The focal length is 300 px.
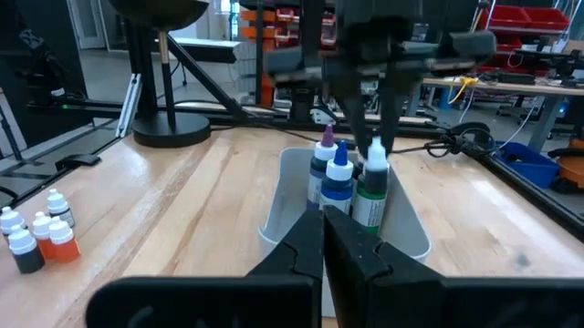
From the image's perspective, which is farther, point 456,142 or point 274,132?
point 274,132

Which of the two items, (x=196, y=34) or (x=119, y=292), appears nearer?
(x=119, y=292)

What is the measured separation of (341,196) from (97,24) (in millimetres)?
6174

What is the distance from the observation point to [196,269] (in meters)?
0.295

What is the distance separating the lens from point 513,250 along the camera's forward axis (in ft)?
1.151

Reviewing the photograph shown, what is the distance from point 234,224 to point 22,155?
271.1 cm

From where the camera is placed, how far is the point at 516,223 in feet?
1.322

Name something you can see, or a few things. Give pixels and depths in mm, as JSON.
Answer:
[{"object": "green food coloring bottle", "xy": [370, 199], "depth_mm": 327}]

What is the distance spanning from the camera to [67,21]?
2481mm

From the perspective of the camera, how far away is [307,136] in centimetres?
66.6

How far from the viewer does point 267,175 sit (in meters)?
0.490

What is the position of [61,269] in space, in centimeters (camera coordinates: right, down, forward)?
(-22.5, 10.1, 28.6)

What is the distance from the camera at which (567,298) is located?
1.42 inches

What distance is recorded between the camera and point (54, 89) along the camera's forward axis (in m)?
0.686

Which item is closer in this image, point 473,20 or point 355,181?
point 355,181

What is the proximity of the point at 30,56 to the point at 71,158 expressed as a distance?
336 mm

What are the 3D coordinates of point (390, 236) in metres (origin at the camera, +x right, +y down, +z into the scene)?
(0.108, 0.079, 0.331)

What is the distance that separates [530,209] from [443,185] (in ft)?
0.402
